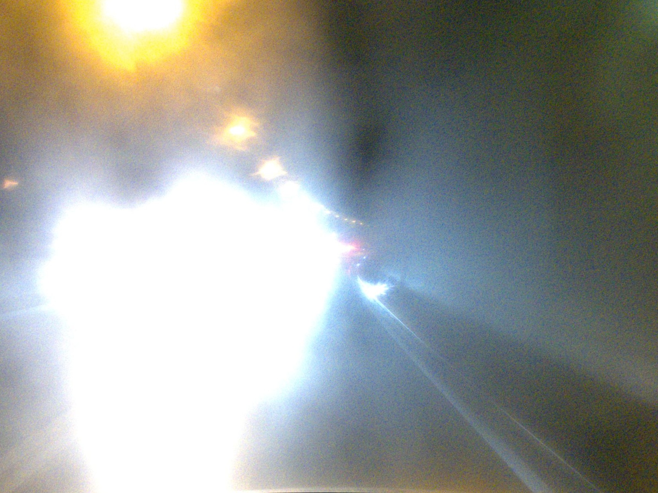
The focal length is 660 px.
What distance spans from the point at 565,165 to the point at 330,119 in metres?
11.9

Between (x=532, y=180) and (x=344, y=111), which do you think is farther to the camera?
(x=344, y=111)

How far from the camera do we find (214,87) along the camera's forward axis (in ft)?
49.4

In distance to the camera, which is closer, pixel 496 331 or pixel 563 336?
pixel 563 336

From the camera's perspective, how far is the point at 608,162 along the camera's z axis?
728cm

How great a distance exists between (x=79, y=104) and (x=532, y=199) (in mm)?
11437

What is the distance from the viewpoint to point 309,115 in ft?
62.1

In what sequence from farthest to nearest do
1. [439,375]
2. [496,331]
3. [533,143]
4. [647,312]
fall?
[496,331], [533,143], [439,375], [647,312]

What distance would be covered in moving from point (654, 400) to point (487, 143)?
6.70 meters

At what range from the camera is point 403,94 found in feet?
52.9

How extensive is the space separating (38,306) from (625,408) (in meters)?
11.5

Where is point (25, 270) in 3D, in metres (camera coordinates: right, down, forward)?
(-7.52, 0.56, 16.33)

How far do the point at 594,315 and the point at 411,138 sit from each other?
39.5ft

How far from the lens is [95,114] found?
17644 mm

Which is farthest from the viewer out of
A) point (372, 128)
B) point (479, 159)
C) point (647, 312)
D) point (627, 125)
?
point (372, 128)

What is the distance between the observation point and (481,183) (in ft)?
41.5

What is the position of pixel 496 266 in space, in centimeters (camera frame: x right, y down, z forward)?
(295, 33, 1172)

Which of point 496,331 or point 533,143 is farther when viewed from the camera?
point 496,331

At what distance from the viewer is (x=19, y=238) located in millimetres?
16224

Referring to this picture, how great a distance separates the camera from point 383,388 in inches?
291

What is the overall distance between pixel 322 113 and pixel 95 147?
729 centimetres

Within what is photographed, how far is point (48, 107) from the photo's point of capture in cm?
1610

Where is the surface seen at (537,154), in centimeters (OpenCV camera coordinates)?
(296, -124, 945)
